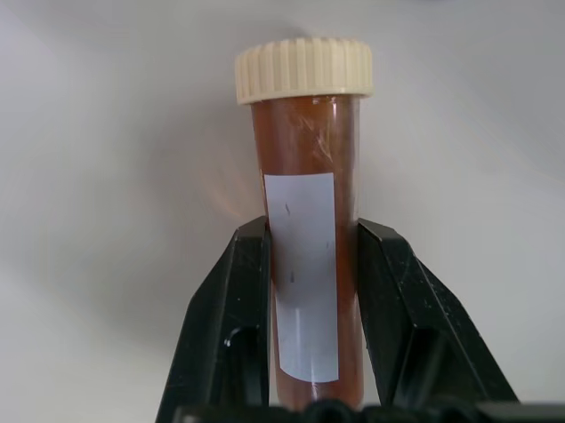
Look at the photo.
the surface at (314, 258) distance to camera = 85 mm
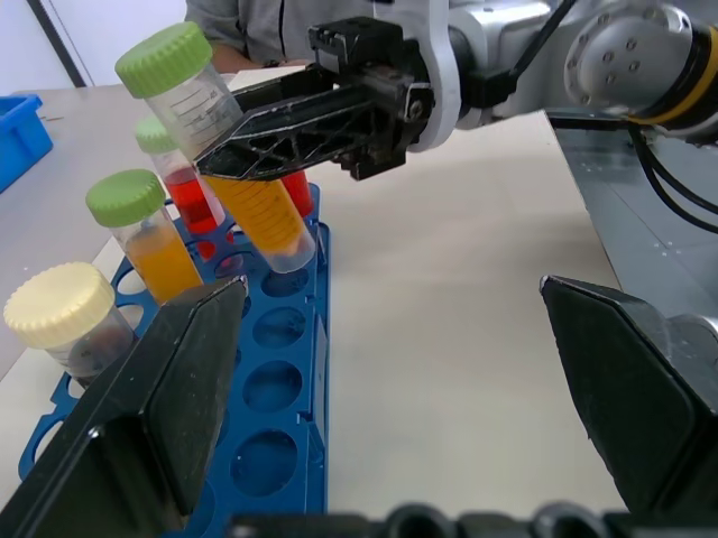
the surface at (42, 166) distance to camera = 522 mm
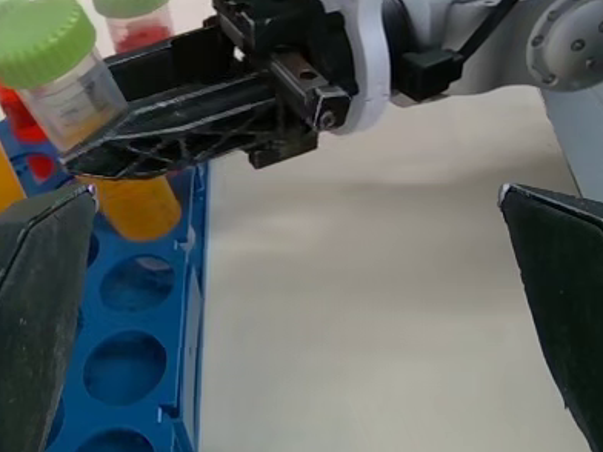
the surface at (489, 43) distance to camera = 245 mm
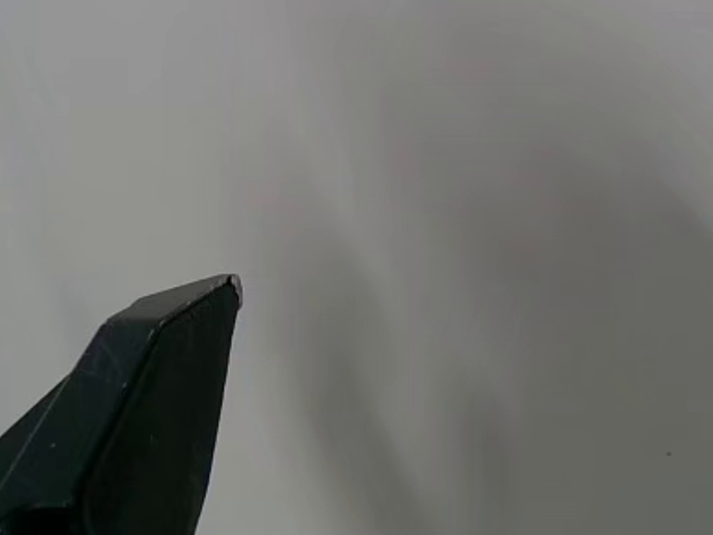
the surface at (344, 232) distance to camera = 161 mm
